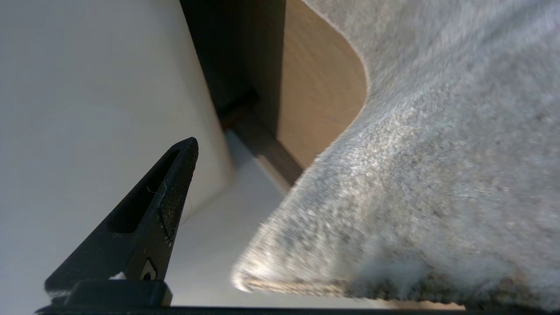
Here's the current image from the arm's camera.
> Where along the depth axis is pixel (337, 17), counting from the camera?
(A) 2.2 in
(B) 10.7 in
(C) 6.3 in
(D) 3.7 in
B
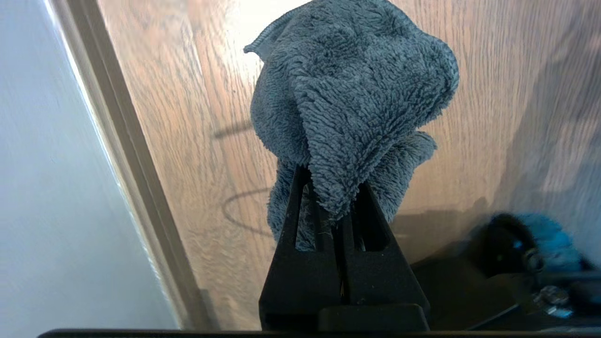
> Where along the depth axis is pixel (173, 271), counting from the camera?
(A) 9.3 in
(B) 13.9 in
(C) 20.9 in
C
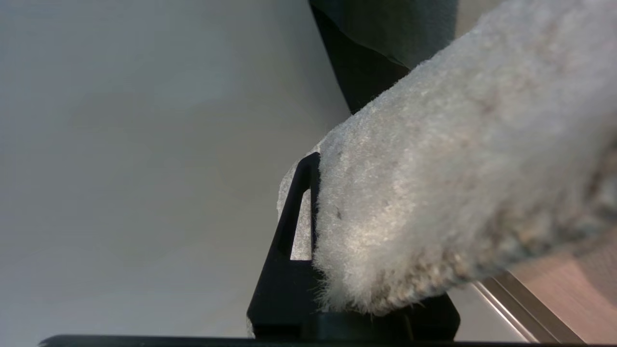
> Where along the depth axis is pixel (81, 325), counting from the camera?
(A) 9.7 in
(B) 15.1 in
A
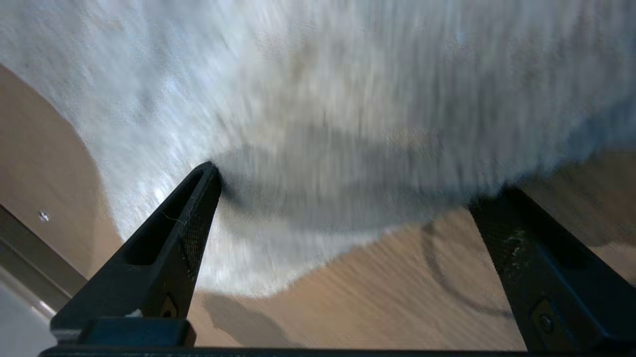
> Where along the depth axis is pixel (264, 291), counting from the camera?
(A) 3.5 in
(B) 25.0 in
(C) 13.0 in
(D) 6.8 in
D
